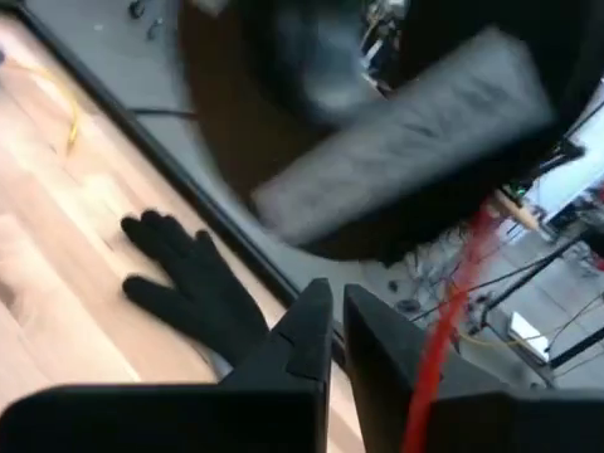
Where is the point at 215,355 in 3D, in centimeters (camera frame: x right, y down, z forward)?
(-7.3, 10.8, 34.2)

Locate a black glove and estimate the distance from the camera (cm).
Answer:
(193, 283), 37.0 cm

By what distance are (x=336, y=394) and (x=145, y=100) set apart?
2.24 meters

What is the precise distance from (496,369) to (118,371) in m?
2.47

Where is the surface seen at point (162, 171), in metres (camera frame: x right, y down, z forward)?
(-0.168, -0.066, 0.491)

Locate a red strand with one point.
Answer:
[449,313]

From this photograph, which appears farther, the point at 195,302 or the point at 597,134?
the point at 597,134

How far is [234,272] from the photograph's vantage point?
1.437ft

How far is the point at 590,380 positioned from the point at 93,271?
11.513 feet

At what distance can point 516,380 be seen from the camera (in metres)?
2.34

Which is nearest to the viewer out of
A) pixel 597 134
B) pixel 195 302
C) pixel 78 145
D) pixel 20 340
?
pixel 20 340

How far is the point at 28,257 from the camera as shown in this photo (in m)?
0.31

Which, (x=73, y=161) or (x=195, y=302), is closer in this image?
(x=195, y=302)

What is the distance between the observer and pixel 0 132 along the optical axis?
387 millimetres

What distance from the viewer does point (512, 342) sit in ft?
7.97

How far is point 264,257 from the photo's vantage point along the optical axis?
0.46 m

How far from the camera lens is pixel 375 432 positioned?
3.00 inches

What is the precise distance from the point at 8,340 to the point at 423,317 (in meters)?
2.24

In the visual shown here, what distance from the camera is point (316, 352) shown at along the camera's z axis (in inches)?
2.63
